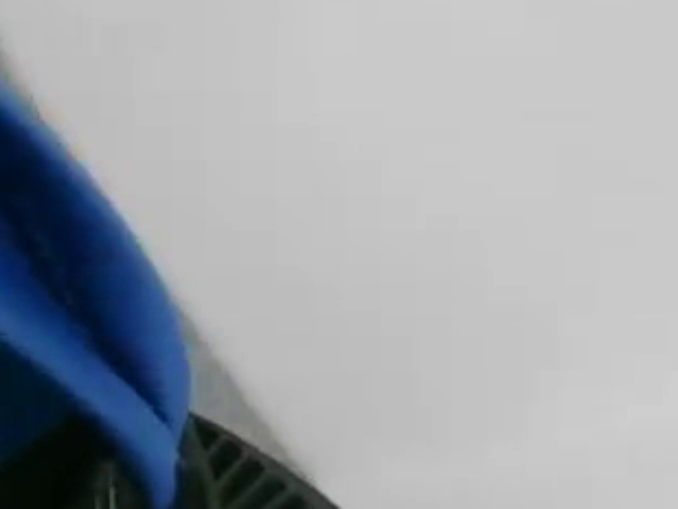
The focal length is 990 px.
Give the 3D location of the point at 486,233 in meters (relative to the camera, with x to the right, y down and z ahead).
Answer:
(0.080, -0.011, 0.558)

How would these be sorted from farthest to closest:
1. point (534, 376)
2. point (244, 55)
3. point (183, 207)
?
1. point (534, 376)
2. point (183, 207)
3. point (244, 55)

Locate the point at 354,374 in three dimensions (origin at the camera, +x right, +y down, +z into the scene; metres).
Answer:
(0.010, 0.076, 0.633)

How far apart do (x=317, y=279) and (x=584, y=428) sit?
0.215m

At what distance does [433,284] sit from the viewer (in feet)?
1.910

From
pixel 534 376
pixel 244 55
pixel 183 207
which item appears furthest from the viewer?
pixel 534 376

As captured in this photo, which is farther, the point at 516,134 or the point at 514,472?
the point at 514,472

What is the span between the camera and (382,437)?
2.215ft

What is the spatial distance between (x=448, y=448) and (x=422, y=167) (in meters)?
0.235

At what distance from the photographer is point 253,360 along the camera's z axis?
627 mm

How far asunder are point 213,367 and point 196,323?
34 mm

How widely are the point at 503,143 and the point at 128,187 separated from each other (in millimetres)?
202

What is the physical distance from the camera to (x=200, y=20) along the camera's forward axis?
476 millimetres

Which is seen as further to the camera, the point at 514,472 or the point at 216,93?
the point at 514,472

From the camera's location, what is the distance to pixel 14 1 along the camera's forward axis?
469 millimetres

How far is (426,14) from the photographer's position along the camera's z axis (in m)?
0.475

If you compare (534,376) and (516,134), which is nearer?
(516,134)

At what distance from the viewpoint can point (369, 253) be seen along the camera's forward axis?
0.568 meters

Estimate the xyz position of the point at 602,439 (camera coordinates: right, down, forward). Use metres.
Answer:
(0.170, 0.121, 0.667)

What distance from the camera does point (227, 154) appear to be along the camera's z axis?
526 millimetres

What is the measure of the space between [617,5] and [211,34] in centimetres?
18.9

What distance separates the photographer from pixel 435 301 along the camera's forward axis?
0.591 meters

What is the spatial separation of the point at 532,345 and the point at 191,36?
281mm
